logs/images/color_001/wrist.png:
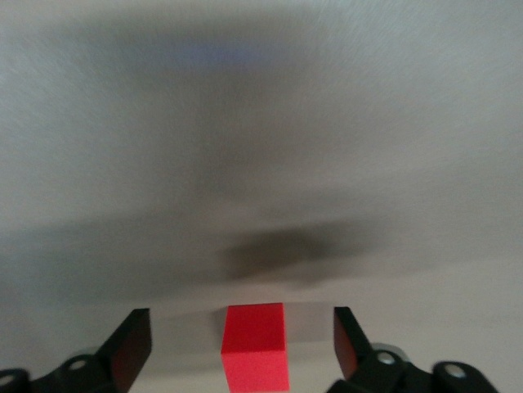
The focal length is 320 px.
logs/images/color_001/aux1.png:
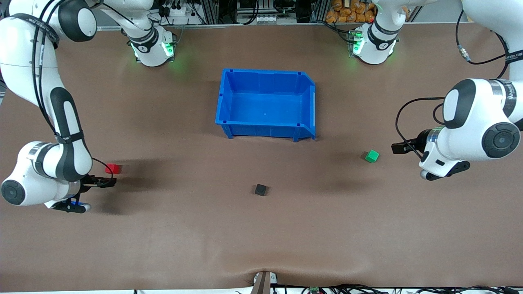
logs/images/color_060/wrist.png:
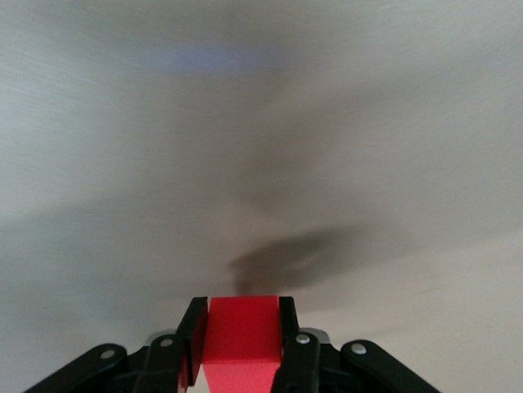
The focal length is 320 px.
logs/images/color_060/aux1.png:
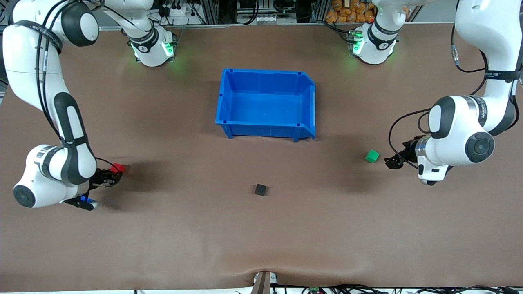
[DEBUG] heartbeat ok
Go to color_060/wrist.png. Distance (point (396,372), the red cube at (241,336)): 6.6 cm.
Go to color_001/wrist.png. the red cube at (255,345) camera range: 17.4 cm.
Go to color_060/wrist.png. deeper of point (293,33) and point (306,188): Point (306,188).
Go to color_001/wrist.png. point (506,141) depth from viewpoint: 14.7 cm.
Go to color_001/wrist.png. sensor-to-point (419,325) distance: 20.3 cm.
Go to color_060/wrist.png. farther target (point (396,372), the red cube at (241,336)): The red cube at (241,336).
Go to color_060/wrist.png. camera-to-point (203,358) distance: 13.0 cm.
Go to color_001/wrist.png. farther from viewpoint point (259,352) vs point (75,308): Point (75,308).
